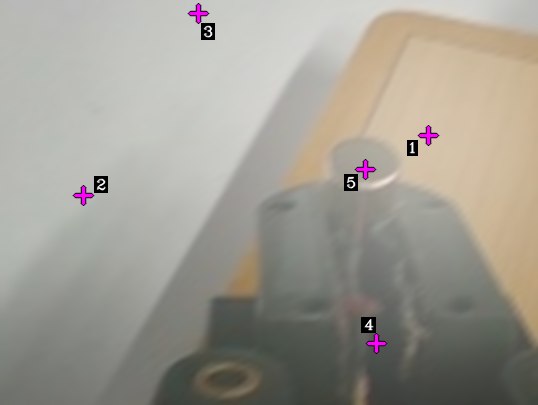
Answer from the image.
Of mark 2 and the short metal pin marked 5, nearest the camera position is the short metal pin marked 5.
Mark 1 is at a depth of 14.9 cm.
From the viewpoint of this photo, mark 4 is 8.4 cm away.
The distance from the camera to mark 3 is 17.1 cm.
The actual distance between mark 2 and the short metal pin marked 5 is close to 6.6 cm.
